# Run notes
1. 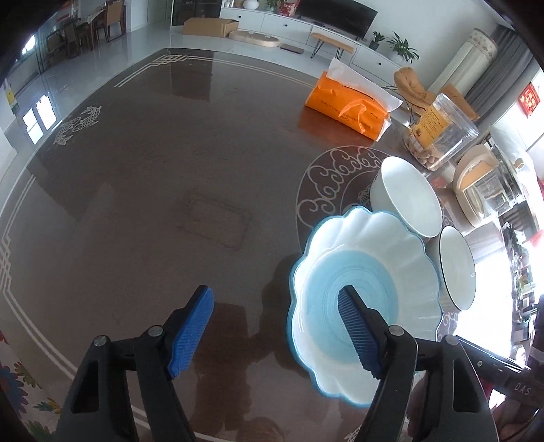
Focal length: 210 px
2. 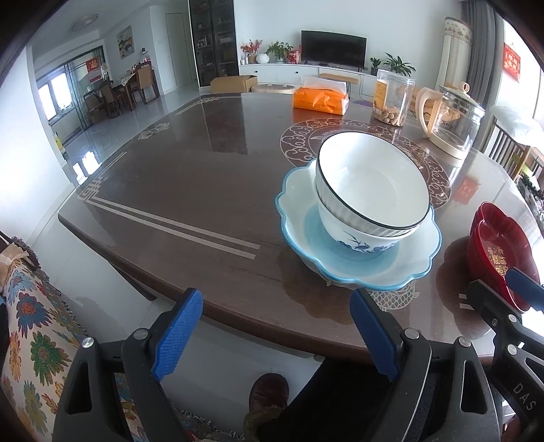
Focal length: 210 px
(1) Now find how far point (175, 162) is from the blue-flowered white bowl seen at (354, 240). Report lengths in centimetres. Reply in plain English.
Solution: approx 34.8 cm
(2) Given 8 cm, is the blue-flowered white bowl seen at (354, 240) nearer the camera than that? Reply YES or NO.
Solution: NO
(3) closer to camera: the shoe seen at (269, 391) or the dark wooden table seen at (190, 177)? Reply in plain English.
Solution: The dark wooden table, I think.
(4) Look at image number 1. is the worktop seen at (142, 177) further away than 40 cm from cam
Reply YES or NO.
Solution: NO
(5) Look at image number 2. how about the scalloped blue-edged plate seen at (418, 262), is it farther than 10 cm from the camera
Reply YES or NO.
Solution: YES
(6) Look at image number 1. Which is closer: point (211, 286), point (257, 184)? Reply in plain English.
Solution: Point (211, 286) is closer.
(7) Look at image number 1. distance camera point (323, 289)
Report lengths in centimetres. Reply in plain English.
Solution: I'd estimate 18.6 cm.
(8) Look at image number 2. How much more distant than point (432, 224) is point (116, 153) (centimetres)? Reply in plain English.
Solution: Something like 25.3 cm.
